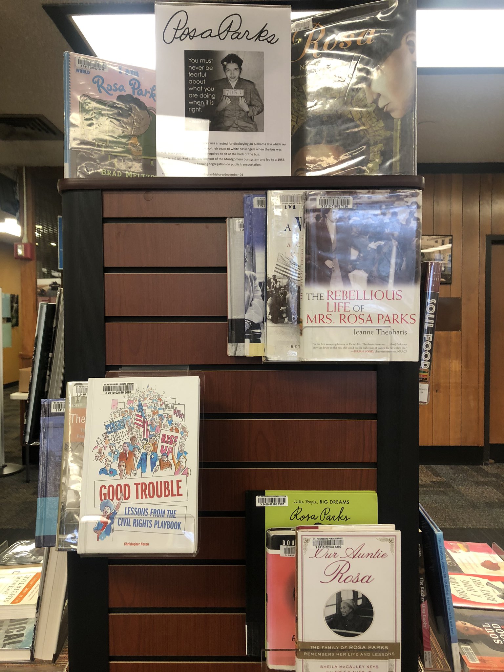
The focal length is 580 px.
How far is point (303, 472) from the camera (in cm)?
90.4
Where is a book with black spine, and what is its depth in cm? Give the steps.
Position in the image: (429, 322)
Edge pixels: (423, 404), (431, 261)
Apparent span = sqrt((431 - 423)^2 + (404 - 261)^2) = 143 px
Actual span: about 21.5 cm
Distance from the camera = focal length * actual span / apparent span = 580 * 21.5 / 143 = 87.2 cm
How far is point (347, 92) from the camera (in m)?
0.88
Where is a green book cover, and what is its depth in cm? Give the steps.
Position in the image: (291, 516)
Edge pixels: (246, 654), (327, 491)
Apparent span = sqrt((327 - 246)^2 + (654 - 491)^2) = 182 px
Actual span: about 27.6 cm
Distance from the camera = focal length * actual span / apparent span = 580 * 27.6 / 182 = 88.0 cm
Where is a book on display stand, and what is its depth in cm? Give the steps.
Position in the image: (142, 466)
Edge pixels: (134, 554), (150, 376)
Apparent span = sqrt((150 - 134)^2 + (554 - 376)^2) = 179 px
Actual span: about 24.1 cm
Distance from the camera = focal length * actual span / apparent span = 580 * 24.1 / 179 = 78.1 cm
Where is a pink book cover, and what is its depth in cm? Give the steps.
Position in the image: (108, 119)
Edge pixels: (99, 58), (117, 177)
Apparent span = sqrt((117 - 99)^2 + (177 - 58)^2) = 120 px
Actual span: about 18.4 cm
Distance from the camera = focal length * actual span / apparent span = 580 * 18.4 / 120 = 88.9 cm
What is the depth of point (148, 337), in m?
0.90
